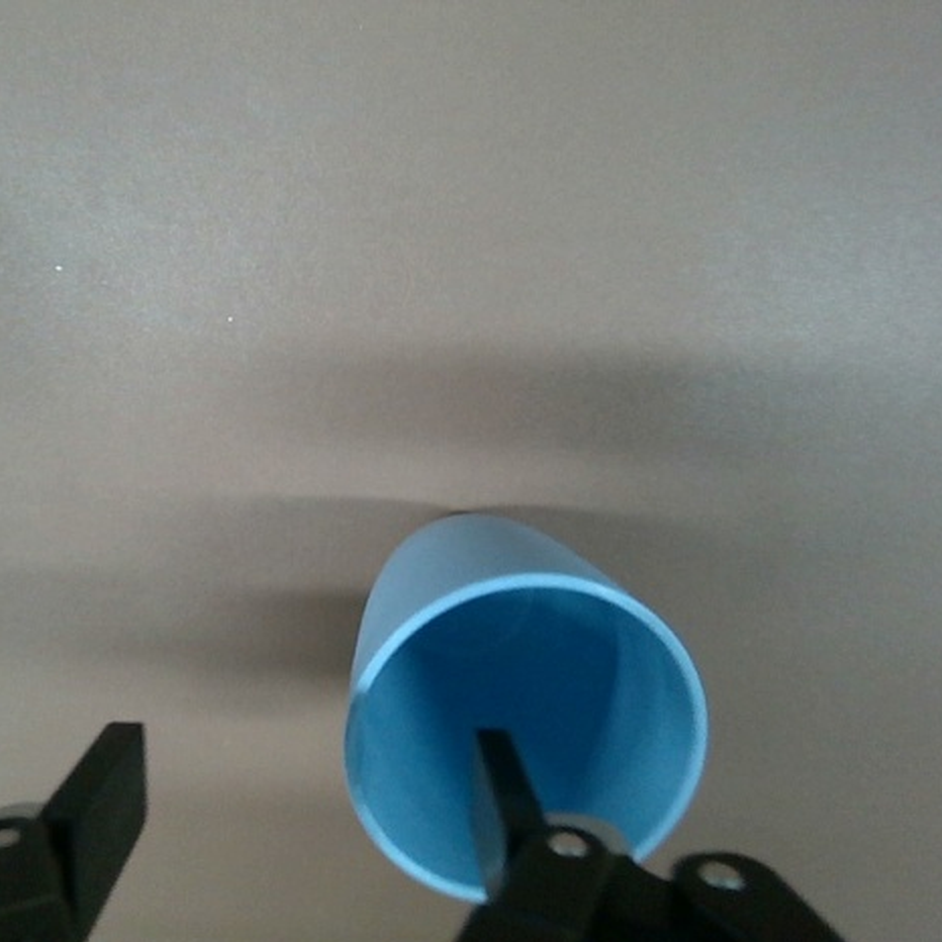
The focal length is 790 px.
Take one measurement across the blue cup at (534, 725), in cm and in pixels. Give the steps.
True size ≈ 7.5 cm
Edges: (355, 666), (696, 779)
Size in pixels = √((696 - 355)² + (779 - 666)²) = 359 px
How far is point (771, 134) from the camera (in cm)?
23.4
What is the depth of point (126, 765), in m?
0.146
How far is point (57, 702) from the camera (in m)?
0.270
